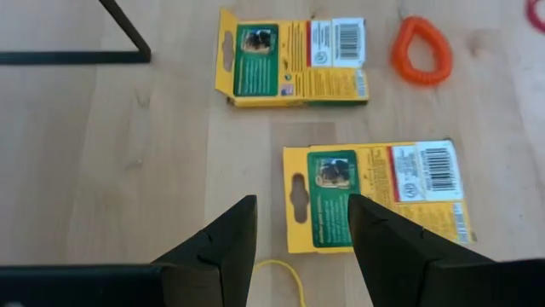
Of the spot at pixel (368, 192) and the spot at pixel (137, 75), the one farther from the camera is the spot at pixel (137, 75).
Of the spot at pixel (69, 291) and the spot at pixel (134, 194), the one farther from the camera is the spot at pixel (134, 194).
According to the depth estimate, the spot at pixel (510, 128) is 0.205m from the camera.
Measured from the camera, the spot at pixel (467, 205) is 0.192m away.
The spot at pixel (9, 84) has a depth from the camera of 0.220m.
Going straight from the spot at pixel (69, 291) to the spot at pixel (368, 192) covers 0.176m.
